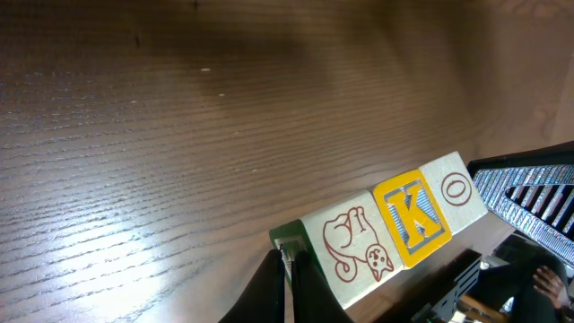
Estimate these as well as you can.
Q: What's the z-distance of point (108, 43) from the camera? A rough figure will do.
A: About 0.14 metres from the camera.
Q: distance from point (100, 131) to point (50, 17)? A rough figure will do.
A: That's roughly 0.05 metres.
Q: Does this frame include the cat-picture block?
A: yep
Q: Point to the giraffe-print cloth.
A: I don't see the giraffe-print cloth anywhere in the frame.
